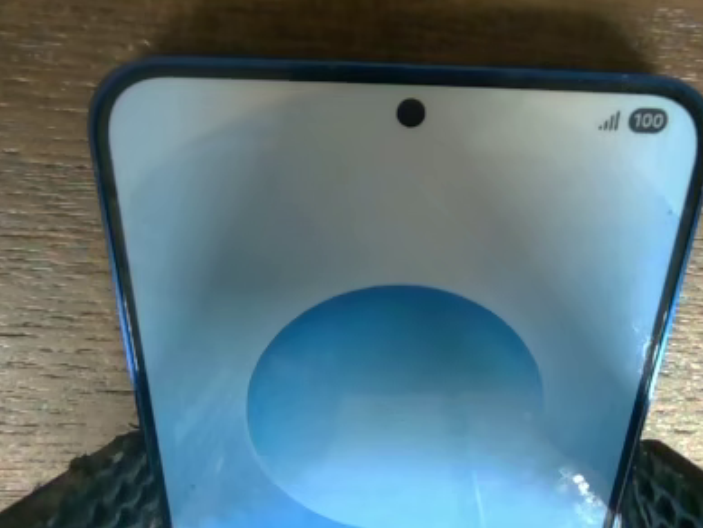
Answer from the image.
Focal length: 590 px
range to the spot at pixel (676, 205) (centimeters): 7.1
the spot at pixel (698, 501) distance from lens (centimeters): 7.1
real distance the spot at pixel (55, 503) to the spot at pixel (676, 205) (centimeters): 8.4
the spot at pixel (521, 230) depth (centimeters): 7.4
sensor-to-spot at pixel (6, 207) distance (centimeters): 8.6
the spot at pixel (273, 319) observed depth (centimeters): 8.1
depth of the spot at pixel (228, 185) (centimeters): 7.4
